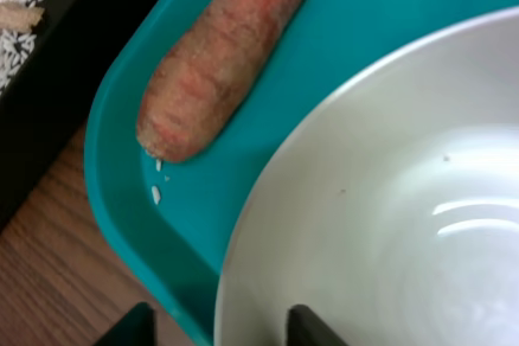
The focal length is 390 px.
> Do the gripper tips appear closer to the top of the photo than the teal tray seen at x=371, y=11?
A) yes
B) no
B
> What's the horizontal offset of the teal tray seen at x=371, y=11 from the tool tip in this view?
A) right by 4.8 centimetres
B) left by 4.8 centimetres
A
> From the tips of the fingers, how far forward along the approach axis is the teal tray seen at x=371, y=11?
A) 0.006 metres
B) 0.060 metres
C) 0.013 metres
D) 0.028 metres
B
